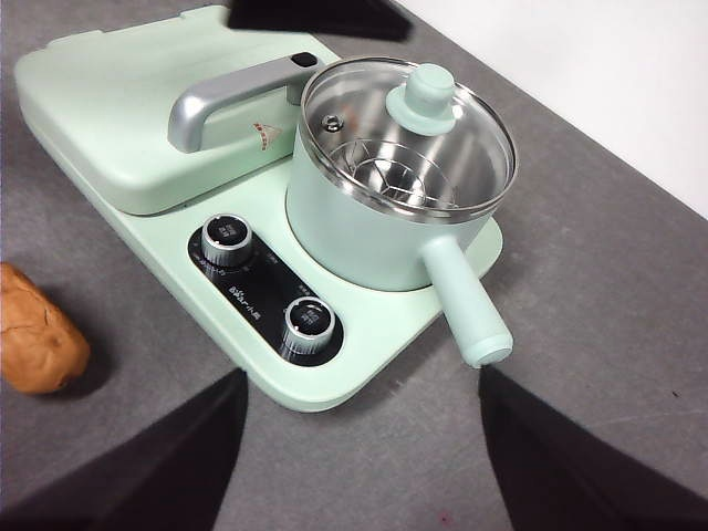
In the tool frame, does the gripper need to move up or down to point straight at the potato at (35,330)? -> Down
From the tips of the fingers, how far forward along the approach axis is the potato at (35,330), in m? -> 0.164 m
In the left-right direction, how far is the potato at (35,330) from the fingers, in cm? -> Left 19.8 cm
